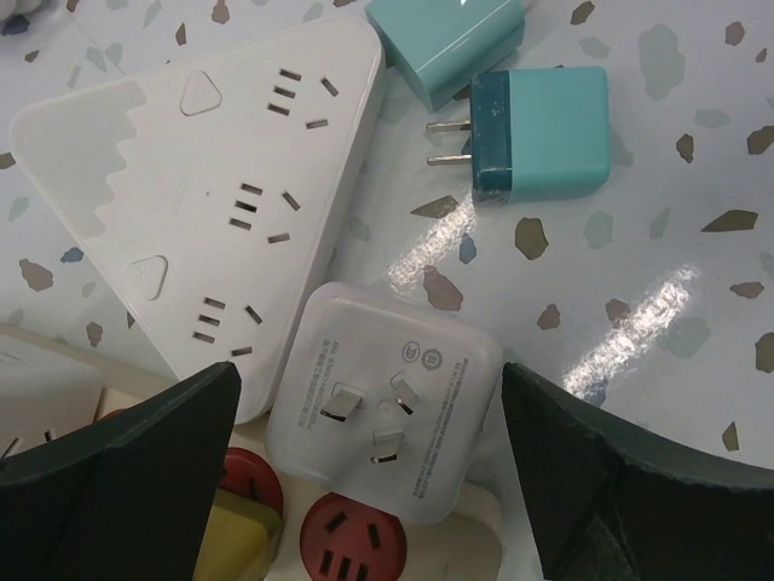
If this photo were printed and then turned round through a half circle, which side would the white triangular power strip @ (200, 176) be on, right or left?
right
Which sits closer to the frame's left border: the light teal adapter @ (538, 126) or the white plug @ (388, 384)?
the white plug
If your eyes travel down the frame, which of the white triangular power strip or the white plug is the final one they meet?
the white plug
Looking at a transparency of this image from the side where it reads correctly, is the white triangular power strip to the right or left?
left
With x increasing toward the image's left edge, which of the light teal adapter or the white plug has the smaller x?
the light teal adapter
